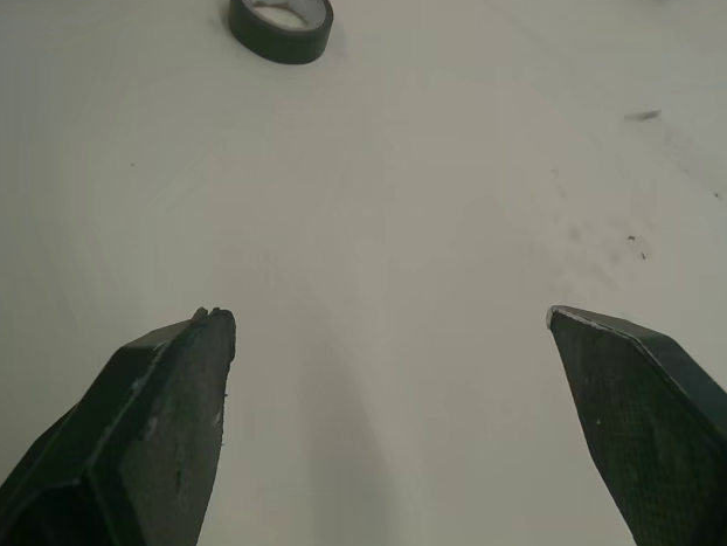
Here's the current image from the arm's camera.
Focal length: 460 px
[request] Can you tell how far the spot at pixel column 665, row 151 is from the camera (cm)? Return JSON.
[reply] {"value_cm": 25.6}
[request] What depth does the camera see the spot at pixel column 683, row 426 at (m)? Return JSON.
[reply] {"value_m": 0.060}
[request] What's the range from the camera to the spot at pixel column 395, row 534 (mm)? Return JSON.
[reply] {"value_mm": 120}
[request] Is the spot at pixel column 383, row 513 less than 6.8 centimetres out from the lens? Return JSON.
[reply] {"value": false}
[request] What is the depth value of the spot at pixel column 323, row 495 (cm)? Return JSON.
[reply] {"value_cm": 11.9}
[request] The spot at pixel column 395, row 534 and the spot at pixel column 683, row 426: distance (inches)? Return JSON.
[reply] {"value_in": 3.3}
